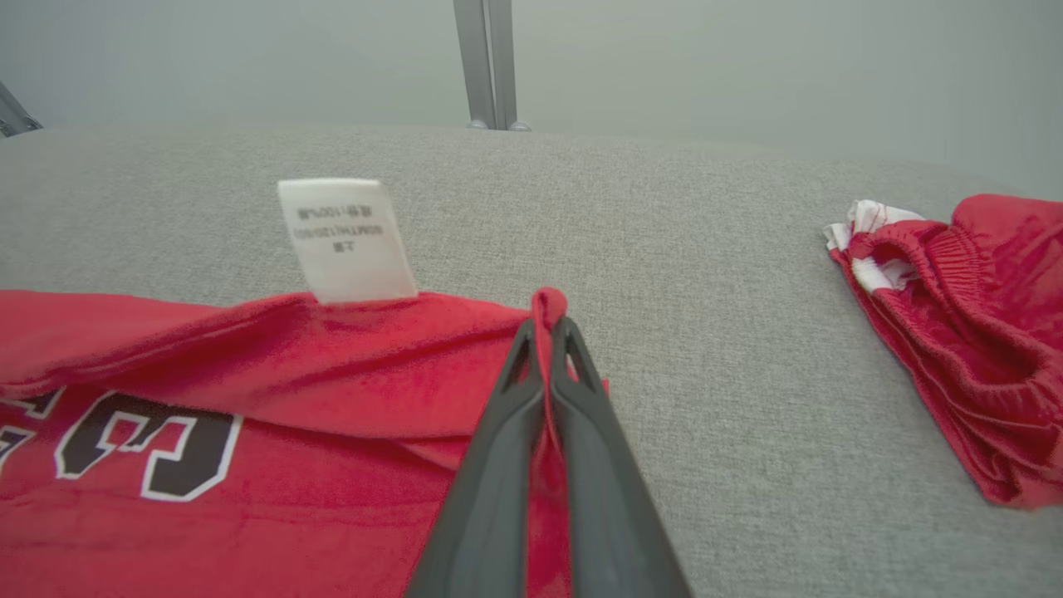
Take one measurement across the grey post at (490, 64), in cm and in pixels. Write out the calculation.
True size ≈ 7.8 cm
Edges: (462, 68), (514, 62)
Apparent size = √((514 - 462)² + (68 - 62)²) = 52 px
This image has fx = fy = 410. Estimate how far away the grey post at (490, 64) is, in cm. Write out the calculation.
Distance = focal length · true size / apparent size = 410 · 7.8 / 52 = 61.5 cm
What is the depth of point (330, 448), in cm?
15.1
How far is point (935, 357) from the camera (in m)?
0.16
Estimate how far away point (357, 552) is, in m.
0.13
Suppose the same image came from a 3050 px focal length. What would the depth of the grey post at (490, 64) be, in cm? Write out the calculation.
Distance = focal length · true size / apparent size = 3050 · 7.8 / 52 = 457.5 cm
